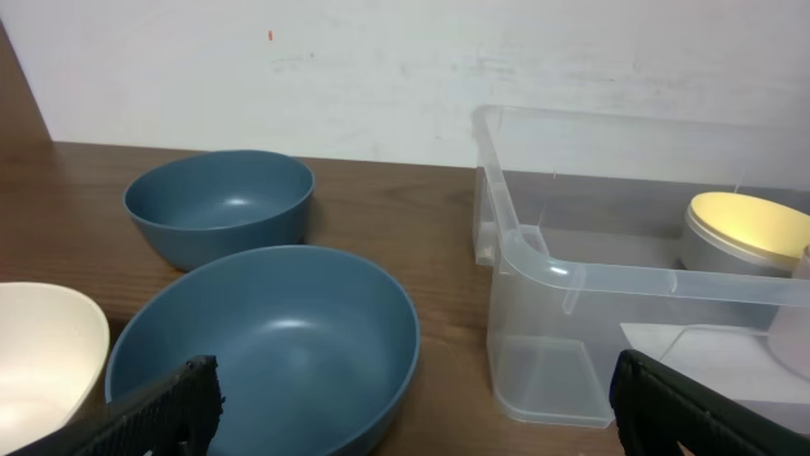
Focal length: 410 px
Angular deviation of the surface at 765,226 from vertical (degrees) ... 88
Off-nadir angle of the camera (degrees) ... 58
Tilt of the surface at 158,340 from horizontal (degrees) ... 74
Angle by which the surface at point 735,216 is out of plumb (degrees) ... 86
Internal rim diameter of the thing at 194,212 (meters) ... 0.16
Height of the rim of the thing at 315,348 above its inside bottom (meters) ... 0.07
